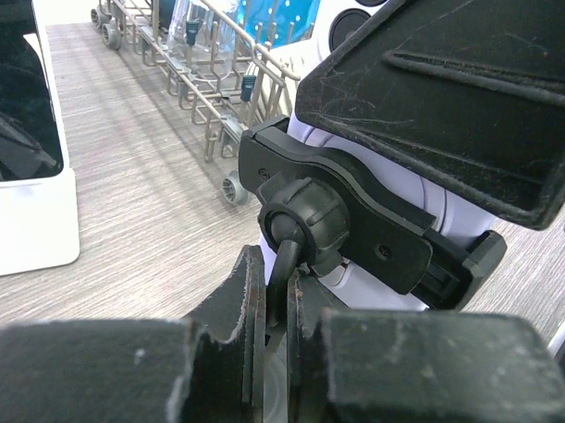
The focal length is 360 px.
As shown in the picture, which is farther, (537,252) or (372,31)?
(537,252)

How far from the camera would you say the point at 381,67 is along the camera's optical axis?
9.5 cm

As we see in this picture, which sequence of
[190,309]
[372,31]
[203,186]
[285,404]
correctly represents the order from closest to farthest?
[372,31] < [285,404] < [190,309] < [203,186]

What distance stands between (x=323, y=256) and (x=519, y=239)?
435 mm

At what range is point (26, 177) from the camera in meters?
0.265

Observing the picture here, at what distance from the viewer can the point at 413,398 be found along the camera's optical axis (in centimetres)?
3.0

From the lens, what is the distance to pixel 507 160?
79mm

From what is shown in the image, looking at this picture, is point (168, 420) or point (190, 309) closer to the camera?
point (168, 420)

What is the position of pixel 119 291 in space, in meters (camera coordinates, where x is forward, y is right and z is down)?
(0.288, -0.130, 0.064)

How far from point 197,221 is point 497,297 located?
0.318m

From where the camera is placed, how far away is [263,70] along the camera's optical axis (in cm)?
26.0

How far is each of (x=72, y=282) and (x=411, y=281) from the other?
10.74 inches

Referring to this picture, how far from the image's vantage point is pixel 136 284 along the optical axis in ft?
0.968

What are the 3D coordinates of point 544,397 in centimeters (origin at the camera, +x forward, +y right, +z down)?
(3.0, 2.2, 1.6)

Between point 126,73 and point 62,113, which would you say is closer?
point 62,113

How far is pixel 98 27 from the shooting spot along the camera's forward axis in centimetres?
51.9

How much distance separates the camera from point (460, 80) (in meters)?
0.081

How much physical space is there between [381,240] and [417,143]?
0.029 m

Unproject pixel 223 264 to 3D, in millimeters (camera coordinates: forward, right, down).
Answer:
(325, -53, 48)

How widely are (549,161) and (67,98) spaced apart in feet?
1.573

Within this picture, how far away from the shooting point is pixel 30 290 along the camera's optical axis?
27.2 cm

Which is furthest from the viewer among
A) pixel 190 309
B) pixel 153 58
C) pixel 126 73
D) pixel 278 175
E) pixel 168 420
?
pixel 126 73

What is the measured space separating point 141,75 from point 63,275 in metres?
0.307
